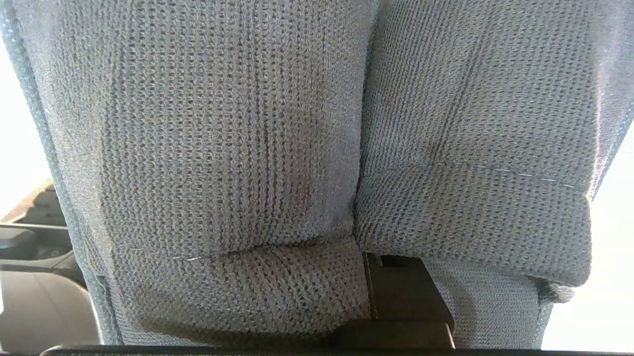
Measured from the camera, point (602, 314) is 0.575 m away.
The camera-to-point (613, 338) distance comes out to 0.593 m.
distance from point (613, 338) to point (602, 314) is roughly 0.067 m
